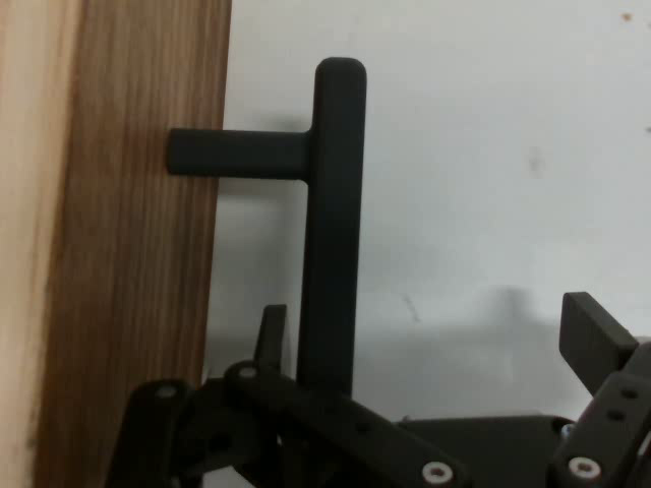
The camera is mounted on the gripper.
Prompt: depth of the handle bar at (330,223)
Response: roughly 16.7 cm

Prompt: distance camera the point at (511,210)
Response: roughly 21.8 cm

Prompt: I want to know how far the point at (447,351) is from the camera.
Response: roughly 21.2 cm

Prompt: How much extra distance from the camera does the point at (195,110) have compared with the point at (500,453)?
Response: roughly 9.9 cm

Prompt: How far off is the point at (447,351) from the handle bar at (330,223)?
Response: roughly 7.4 cm

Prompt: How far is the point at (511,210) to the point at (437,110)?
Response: roughly 4.6 cm

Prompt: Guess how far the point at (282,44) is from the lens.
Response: roughly 23.8 cm

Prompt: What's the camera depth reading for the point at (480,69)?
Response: roughly 22.8 cm

